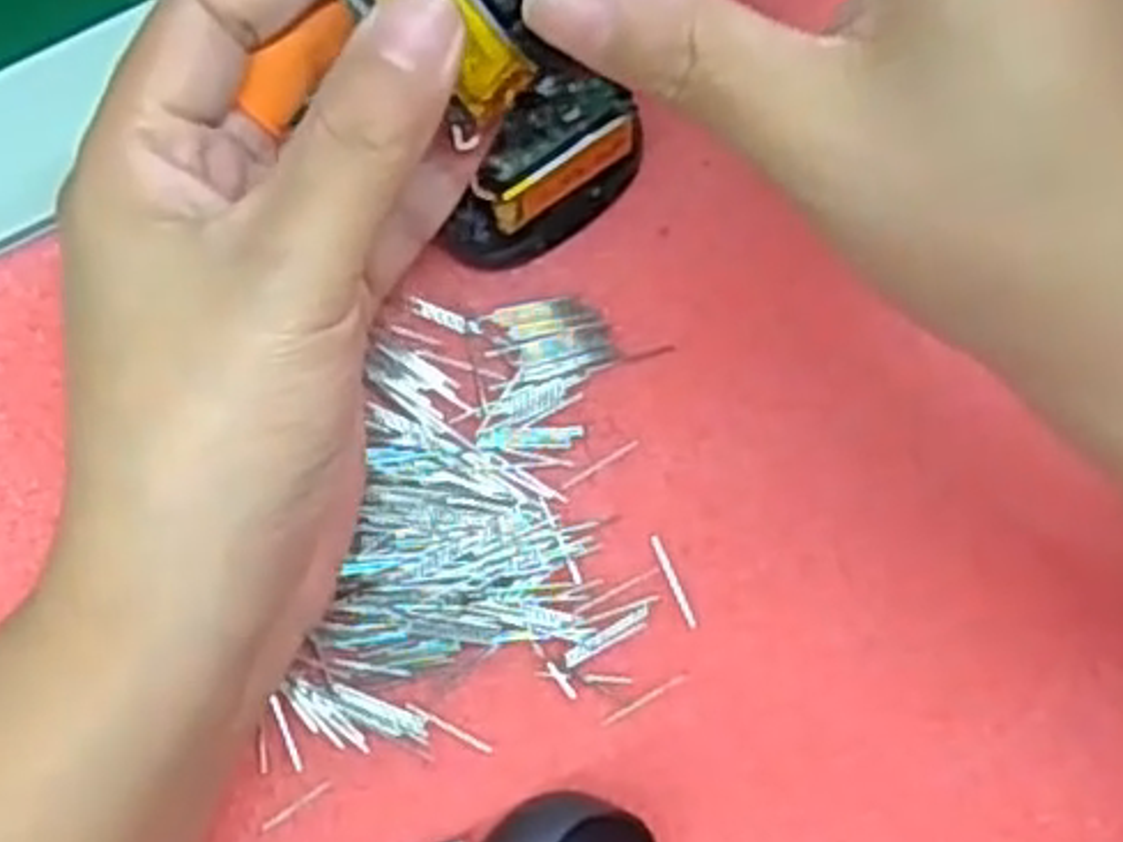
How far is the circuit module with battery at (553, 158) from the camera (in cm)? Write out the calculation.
Endpoints: (590, 73), (481, 270)
Real size ≈ 5.1 cm
Size in pixels = √((590 − 481)² + (270 − 73)²) = 225 px
Focal length ≈ 1430 px
Distance from the camera = focal length × real size / size in pixels = 1430 × 5.1 / 225 = 32.4 cm
